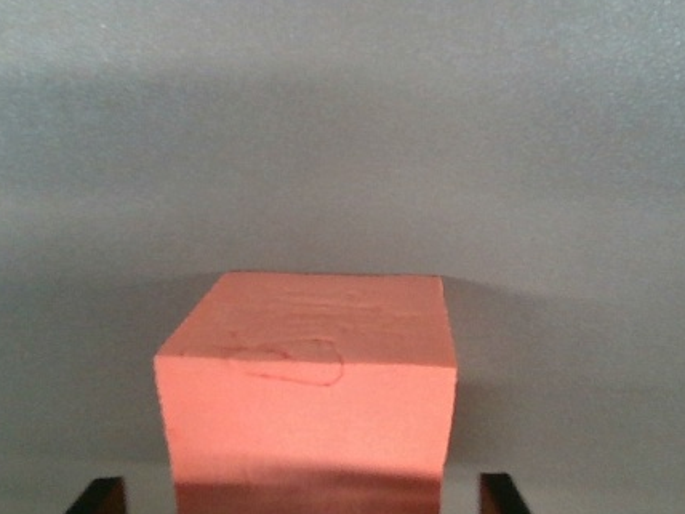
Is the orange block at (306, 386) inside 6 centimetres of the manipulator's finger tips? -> yep
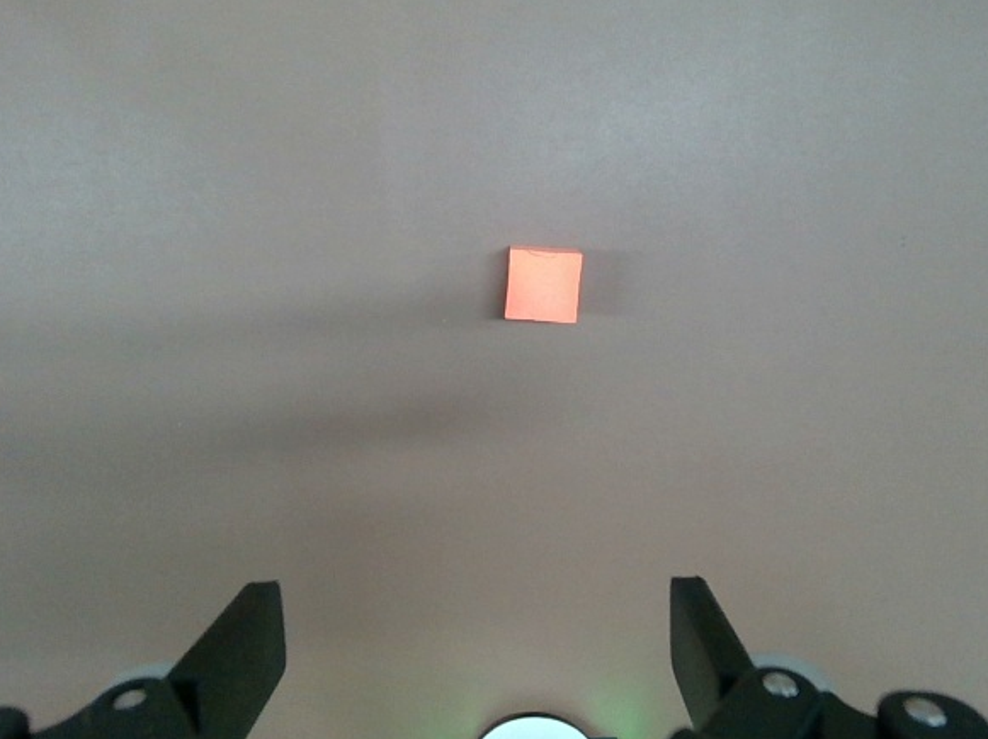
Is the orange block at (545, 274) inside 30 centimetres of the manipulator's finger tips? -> nope
